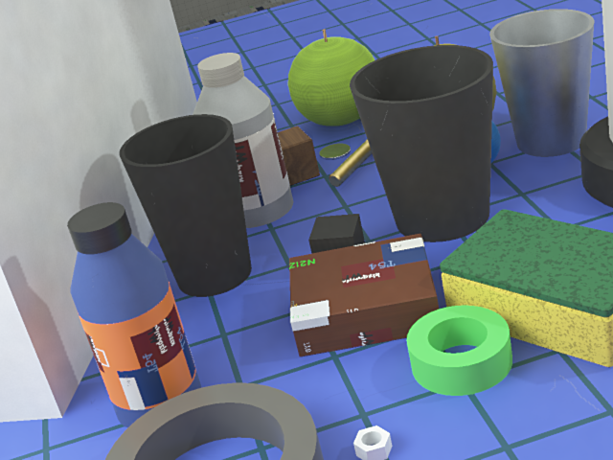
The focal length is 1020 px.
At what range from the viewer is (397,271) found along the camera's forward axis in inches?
23.50

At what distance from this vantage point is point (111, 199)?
2.246 feet

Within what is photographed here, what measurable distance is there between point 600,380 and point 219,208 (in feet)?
0.82

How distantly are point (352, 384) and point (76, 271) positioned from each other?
160 millimetres

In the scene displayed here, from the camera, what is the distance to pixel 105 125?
688 millimetres

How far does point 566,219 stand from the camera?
65.9cm

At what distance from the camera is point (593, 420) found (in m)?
0.50

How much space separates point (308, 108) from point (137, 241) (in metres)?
0.33

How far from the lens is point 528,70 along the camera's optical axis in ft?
2.29

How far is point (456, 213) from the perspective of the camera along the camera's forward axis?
0.65 meters

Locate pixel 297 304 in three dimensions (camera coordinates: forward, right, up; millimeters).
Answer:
(588, -5, -43)

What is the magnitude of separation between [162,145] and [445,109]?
0.619 ft

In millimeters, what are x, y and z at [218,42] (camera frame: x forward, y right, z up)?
(1115, -96, 205)

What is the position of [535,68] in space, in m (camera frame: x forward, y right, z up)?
(0.696, 0.157, 0.110)

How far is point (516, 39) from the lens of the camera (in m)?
0.75

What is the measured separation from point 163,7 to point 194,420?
41.4 centimetres

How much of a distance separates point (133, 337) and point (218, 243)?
0.13 m

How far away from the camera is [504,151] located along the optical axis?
2.488 ft
